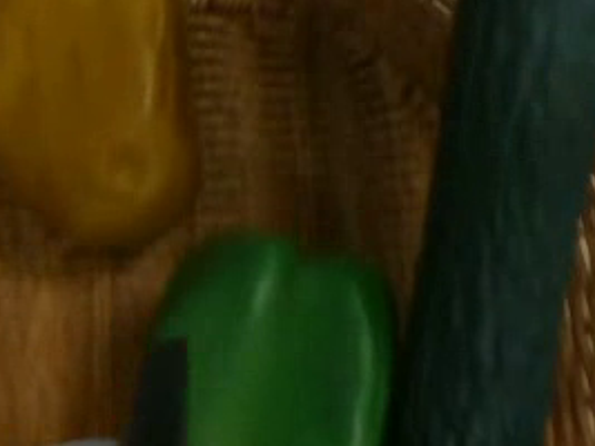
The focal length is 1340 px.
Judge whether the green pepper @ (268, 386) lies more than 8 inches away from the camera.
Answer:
yes
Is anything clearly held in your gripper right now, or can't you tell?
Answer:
I can't tell for sure, but a dark part at the bottom edge, likely my gripper, overlaps the green pepper.
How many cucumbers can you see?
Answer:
Just one.
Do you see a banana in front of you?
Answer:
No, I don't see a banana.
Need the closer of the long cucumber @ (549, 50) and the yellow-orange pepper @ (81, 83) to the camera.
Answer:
the long cucumber
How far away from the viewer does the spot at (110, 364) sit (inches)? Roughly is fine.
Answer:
approximately 15 inches
